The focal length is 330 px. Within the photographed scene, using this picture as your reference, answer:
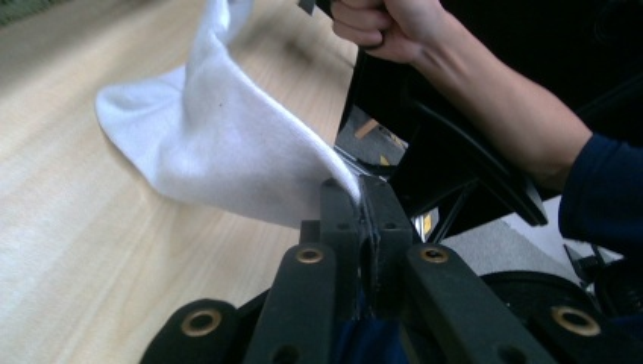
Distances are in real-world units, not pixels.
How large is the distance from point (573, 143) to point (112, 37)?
392mm

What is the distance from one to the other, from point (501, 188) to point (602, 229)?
0.312 feet

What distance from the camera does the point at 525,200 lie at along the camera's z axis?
362 millimetres

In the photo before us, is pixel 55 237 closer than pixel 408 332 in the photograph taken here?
No

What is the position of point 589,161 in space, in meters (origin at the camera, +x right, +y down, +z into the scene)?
(0.246, -0.019, 0.301)

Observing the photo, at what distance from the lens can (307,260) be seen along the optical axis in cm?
7.0

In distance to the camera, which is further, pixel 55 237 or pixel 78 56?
pixel 78 56

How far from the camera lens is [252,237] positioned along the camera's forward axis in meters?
0.193

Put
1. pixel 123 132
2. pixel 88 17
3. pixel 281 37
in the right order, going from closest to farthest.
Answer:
pixel 123 132 → pixel 88 17 → pixel 281 37

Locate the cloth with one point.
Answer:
[220, 143]

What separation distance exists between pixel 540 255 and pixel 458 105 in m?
2.233

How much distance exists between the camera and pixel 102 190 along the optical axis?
0.156 metres

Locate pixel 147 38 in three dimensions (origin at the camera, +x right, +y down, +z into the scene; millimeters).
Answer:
(-118, -97, 220)

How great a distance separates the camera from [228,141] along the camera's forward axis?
13.5 centimetres

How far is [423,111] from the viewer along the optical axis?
1.128 ft

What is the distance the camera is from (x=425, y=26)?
0.267 meters

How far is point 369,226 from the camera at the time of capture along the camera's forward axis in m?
0.085
